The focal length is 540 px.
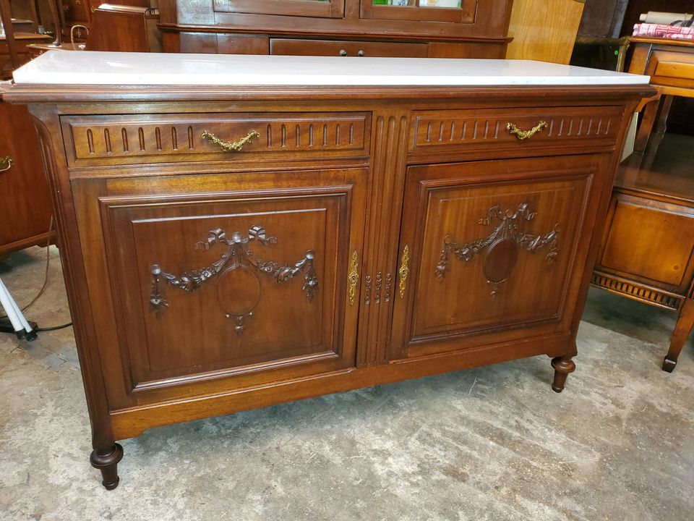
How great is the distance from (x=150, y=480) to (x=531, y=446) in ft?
3.41

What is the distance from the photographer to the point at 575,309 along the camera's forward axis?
169 cm

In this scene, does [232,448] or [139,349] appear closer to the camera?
[139,349]

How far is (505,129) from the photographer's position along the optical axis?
1.34 m

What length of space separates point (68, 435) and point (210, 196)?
2.84 ft

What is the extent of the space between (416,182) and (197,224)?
53 cm

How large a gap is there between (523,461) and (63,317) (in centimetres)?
170

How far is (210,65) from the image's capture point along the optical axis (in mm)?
1227

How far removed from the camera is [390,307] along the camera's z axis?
1.44 m

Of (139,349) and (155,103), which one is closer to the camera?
(155,103)

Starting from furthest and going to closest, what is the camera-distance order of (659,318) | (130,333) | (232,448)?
(659,318), (232,448), (130,333)

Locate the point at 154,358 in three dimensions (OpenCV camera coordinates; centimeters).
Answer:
(-45, 23, 126)

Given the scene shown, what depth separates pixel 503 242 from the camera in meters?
1.48

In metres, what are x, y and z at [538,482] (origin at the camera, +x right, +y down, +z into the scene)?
(0.50, 0.58, 1.42)

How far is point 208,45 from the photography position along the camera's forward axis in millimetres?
1966

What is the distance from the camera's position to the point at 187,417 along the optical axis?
134 centimetres

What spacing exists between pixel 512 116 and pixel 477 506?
97 cm

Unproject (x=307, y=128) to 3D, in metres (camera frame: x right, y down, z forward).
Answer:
(-0.08, -0.28, 1.17)

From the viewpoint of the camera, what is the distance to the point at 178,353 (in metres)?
1.28

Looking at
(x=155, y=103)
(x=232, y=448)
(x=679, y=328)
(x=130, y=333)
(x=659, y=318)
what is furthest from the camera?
(x=659, y=318)

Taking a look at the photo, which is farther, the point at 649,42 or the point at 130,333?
the point at 649,42

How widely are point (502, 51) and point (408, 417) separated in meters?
1.56

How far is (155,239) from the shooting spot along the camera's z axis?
115cm
